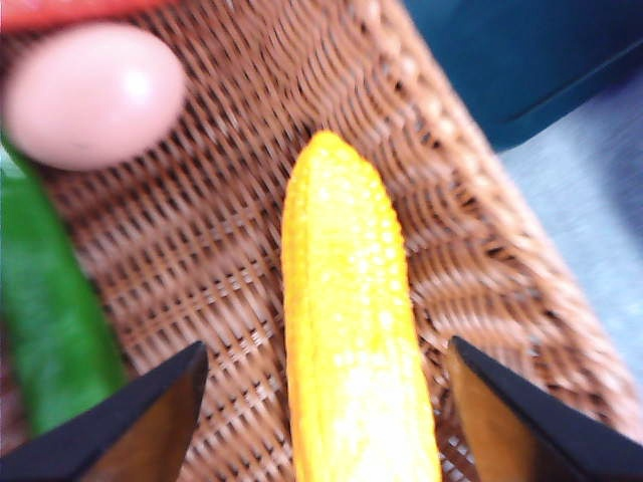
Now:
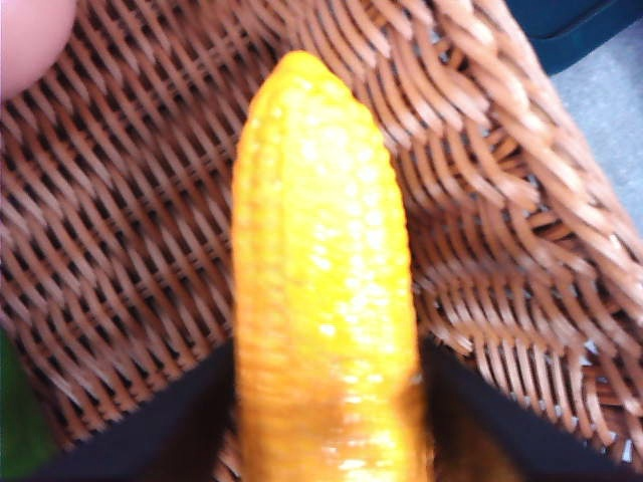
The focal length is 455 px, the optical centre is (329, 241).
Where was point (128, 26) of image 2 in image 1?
[211, 112]
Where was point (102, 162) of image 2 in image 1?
[186, 202]
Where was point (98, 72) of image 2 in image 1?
[188, 142]
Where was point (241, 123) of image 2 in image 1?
[285, 178]
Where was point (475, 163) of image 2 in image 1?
[445, 207]
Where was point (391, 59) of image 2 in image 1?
[390, 139]
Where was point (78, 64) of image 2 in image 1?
[175, 136]
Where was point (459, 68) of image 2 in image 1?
[433, 147]
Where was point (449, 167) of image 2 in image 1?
[429, 210]
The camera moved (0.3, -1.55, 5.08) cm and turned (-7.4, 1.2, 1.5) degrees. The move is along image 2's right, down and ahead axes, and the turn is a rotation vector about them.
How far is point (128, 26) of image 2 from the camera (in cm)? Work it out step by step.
Same point in image 1: (211, 112)
Lens distortion: small
Corrected for the turn = (211, 112) rotated by (7.4, -1.2, -1.5) degrees = (191, 48)
Parallax in x = 191 - 128 = 63 px
Pixels from centre = 191 - 329 = -138 px
Depth = (focal length * move right - pixels from centre * move ahead) / parallax = (455 * 0.3 - (-138) * 5.08) / 63 = (136.5 - (-701.04)) / 63 = 837.54 / 63 = 13.3 cm
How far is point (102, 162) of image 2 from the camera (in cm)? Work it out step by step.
Same point in image 1: (186, 202)
Lens distortion: small
Corrected for the turn = (186, 202) rotated by (7.4, -1.2, -1.5) degrees = (171, 145)
Parallax in x = 171 - 102 = 69 px
Pixels from centre = 171 - 329 = -158 px
Depth = (focal length * move right - pixels from centre * move ahead) / parallax = (455 * 0.3 - (-158) * 5.08) / 69 = (136.5 - (-802.64)) / 69 = 939.14 / 69 = 13.6 cm
